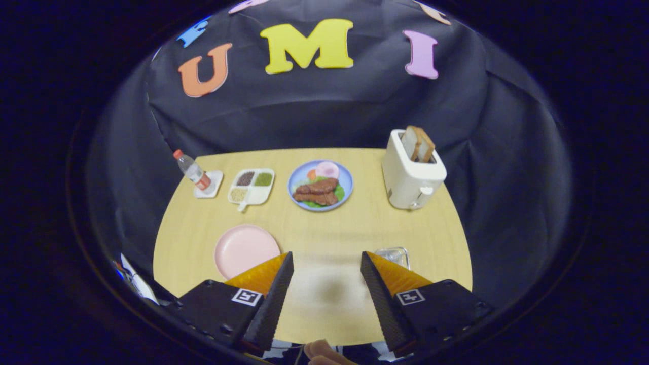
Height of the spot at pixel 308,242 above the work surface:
0.0 inches.
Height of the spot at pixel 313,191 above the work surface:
1.5 inches.
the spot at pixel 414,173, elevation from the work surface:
6.7 inches.
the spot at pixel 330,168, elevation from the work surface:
0.7 inches.
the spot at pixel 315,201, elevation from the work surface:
1.2 inches.
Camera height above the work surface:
17.1 inches.
